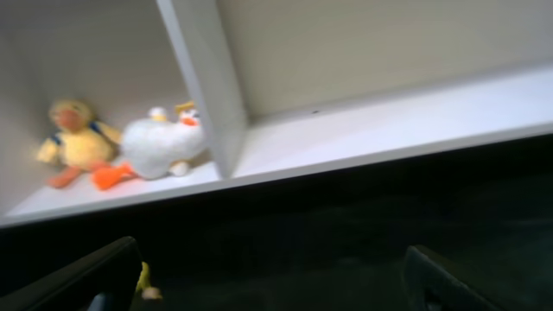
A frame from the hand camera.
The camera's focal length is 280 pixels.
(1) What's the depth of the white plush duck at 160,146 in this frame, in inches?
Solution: 13.2in.
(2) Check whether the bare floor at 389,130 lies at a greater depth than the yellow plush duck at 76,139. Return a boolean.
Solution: False
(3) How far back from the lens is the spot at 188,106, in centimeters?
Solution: I'd say 34.6cm.
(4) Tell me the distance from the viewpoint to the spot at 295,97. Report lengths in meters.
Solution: The depth is 0.478m.
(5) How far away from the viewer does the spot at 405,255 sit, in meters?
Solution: 0.297m from the camera.
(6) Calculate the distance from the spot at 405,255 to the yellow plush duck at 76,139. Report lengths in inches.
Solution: My estimate is 18.4in.
